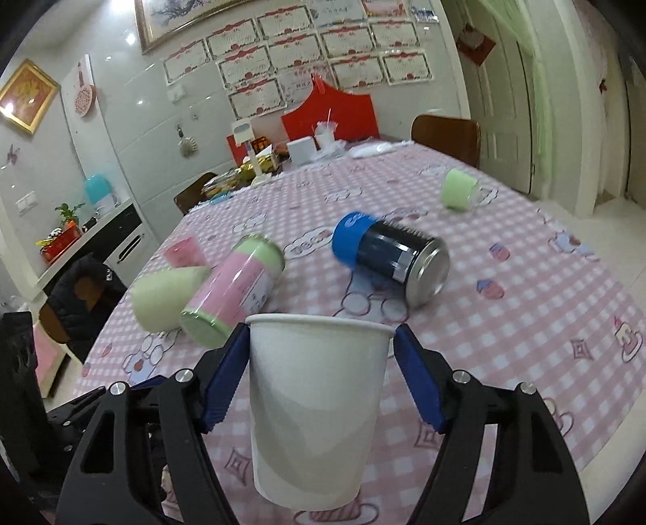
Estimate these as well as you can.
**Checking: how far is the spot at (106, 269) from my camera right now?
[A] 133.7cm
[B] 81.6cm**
B

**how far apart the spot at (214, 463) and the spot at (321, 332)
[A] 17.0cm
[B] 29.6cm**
A

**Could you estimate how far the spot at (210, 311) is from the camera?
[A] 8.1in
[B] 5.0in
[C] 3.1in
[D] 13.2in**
A

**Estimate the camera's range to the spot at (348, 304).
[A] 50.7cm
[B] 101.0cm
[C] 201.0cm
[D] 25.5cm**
D

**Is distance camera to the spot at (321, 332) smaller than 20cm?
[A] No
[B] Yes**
B

